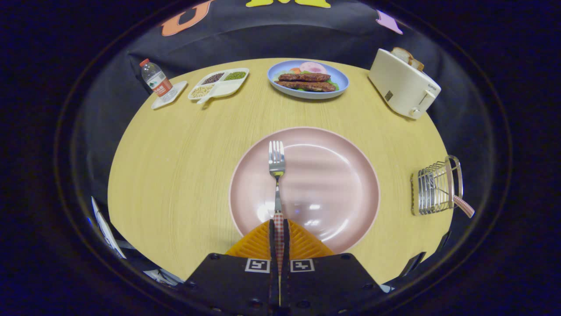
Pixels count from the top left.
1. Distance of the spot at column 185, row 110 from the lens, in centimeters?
Its depth is about 26.9 cm.
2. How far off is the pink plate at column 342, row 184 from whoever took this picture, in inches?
It's 7.2 in away.
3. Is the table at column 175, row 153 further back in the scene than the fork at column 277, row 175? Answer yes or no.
Yes
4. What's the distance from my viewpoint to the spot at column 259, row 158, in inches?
It's 7.6 in away.
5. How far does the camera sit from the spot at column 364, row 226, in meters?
It's 0.145 m away.
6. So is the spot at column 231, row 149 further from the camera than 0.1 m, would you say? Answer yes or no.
Yes
